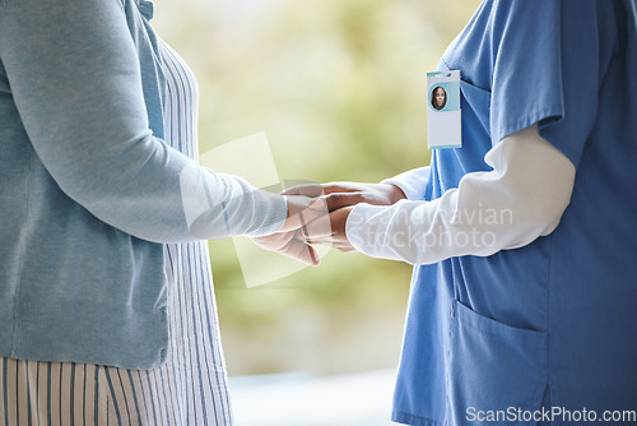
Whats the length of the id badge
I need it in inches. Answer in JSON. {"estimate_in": 3.6}
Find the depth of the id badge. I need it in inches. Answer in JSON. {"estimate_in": 42.8}
